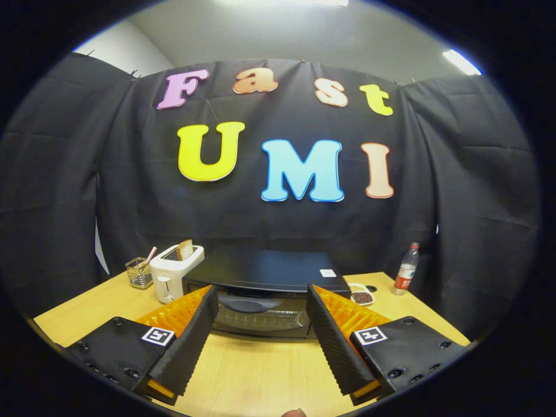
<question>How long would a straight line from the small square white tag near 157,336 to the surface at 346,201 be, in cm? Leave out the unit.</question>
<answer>85.2</answer>
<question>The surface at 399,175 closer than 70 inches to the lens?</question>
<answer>Yes.</answer>
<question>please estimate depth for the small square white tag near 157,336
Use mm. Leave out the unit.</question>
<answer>53</answer>
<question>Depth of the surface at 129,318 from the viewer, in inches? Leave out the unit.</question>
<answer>11.6</answer>
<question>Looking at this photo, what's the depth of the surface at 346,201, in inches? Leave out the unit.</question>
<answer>32.2</answer>
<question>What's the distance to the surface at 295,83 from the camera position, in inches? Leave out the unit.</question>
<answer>32.7</answer>
